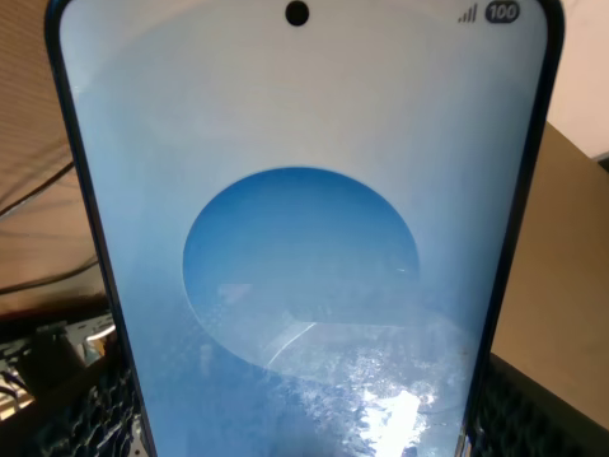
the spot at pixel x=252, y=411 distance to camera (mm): 91
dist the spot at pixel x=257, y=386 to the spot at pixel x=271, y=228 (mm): 37
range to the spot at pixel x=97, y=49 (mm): 63
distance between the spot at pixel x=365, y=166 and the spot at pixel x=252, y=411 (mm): 60
